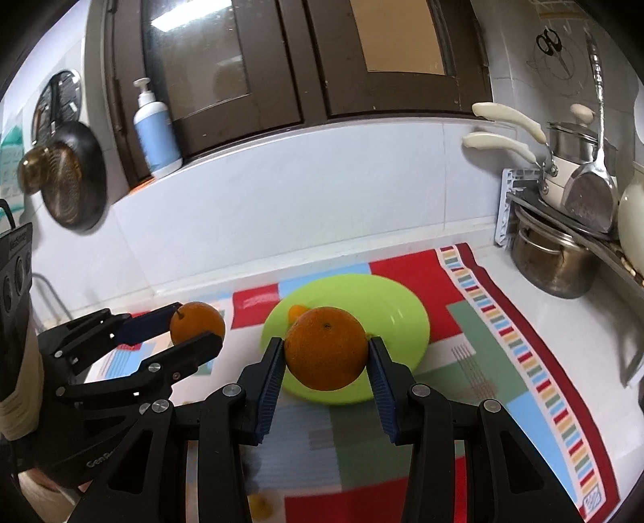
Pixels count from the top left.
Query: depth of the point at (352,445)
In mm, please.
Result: 196 mm
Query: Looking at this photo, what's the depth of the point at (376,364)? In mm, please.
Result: 88 mm
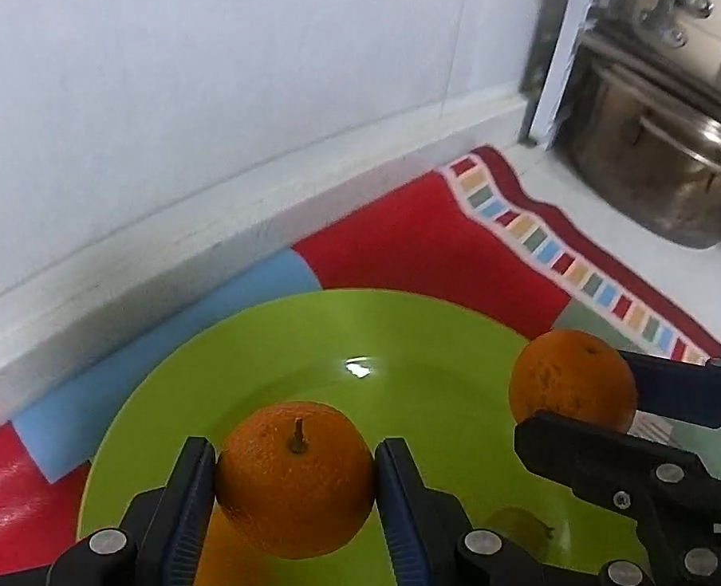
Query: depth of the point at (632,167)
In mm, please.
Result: 335 mm
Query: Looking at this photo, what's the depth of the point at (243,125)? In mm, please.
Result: 198 mm
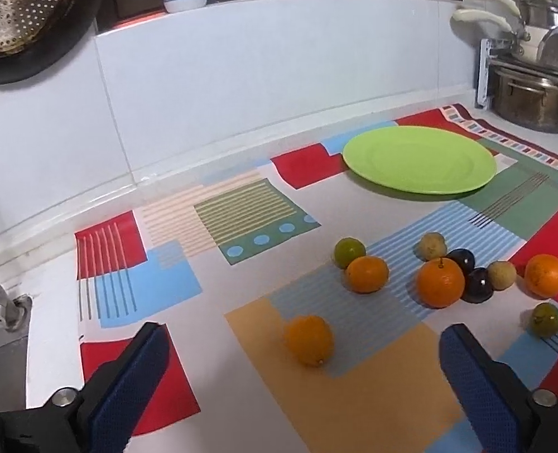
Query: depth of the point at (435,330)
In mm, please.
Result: 230 mm
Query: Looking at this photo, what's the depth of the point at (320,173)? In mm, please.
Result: 451 mm
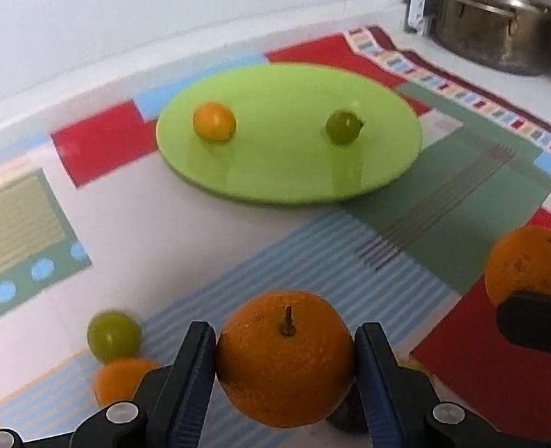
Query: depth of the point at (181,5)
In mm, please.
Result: 366 mm
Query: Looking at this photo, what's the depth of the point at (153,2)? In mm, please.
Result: 344 mm
